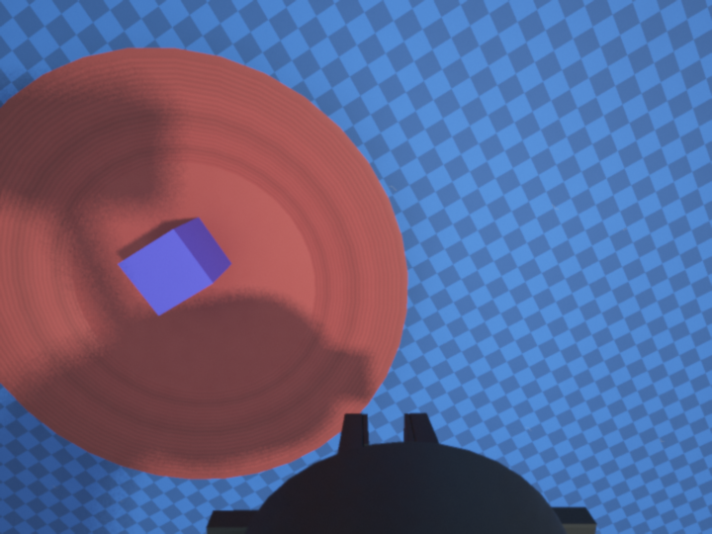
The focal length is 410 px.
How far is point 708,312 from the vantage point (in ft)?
0.730

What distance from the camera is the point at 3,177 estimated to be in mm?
181

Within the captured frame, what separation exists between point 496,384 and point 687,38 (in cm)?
18.8

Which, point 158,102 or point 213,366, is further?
point 213,366

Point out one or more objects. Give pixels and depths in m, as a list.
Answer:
- block (176, 265): 0.174 m
- plate (236, 338): 0.217 m

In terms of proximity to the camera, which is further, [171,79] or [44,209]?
[44,209]

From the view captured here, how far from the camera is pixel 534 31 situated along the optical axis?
18.2cm

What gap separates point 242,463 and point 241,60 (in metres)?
0.201

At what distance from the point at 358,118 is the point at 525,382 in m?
0.168

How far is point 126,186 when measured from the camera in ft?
0.635

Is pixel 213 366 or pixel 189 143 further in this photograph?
pixel 213 366

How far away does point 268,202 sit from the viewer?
19.7 cm

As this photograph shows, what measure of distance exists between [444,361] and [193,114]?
17.4cm

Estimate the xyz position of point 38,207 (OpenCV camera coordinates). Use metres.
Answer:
(-0.146, -0.027, 0.189)

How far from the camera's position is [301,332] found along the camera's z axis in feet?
0.710

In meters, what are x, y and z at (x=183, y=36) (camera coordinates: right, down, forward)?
(-0.075, -0.101, 0.180)

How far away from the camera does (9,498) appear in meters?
0.247

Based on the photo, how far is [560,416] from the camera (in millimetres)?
239
